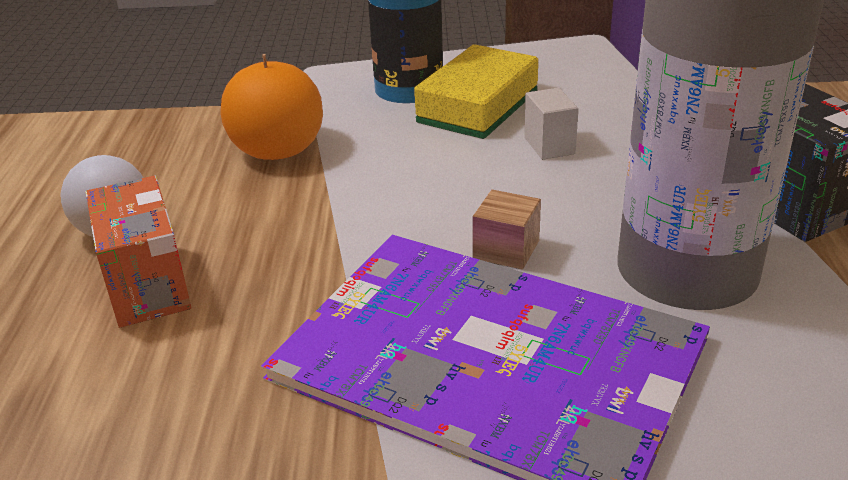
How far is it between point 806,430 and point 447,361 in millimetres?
186

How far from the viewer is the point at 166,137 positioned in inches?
28.91

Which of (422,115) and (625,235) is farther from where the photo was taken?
(422,115)

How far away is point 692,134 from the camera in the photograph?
0.466 m

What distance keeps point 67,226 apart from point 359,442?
30.4cm

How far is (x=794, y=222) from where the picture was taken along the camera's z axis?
1.905 feet

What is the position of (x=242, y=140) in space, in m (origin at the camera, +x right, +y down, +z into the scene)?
(-0.136, -0.075, 0.663)

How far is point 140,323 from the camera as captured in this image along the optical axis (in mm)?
536

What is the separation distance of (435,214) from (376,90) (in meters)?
0.203

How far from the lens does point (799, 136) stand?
1.822ft

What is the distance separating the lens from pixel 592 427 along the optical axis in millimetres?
440

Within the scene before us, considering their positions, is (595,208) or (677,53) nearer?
(677,53)

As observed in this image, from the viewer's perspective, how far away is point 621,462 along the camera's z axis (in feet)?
1.381

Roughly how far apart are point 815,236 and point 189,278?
0.410 metres

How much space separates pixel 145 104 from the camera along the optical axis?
9.262 feet

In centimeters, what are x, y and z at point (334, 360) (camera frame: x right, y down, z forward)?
(-4.9, 6.6, 48.7)

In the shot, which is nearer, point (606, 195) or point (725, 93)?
point (725, 93)
